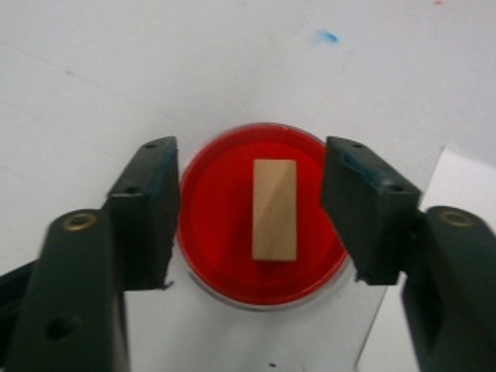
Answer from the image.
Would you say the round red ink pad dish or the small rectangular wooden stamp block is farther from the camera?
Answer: round red ink pad dish
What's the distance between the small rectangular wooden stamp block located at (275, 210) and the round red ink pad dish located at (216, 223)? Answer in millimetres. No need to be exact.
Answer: 34
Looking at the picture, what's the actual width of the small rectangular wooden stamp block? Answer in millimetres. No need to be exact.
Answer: 15
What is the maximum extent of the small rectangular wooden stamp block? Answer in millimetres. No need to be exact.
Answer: 35
